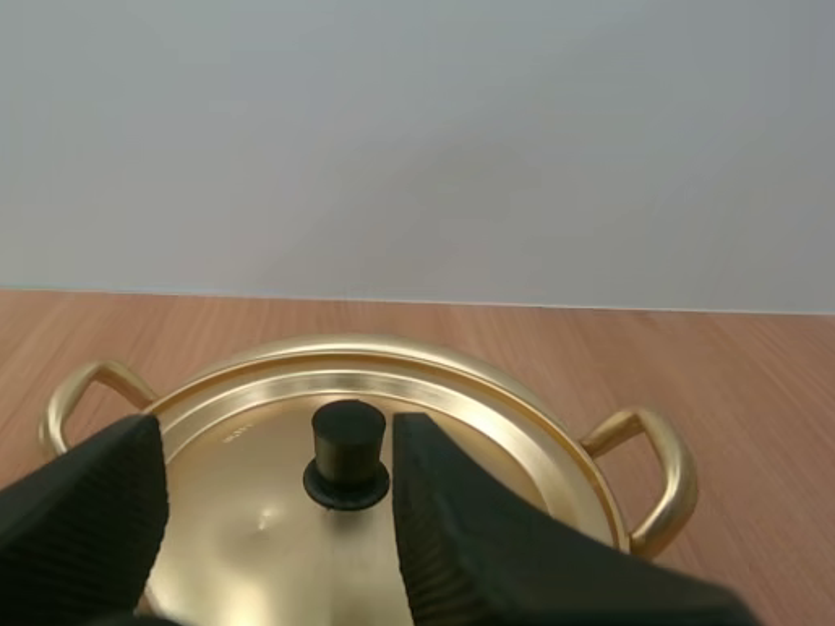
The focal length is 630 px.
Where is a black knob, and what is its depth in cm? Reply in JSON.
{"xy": [346, 475], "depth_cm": 19.6}
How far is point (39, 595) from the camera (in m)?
0.077
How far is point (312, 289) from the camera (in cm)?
44.1
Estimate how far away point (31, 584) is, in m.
0.075
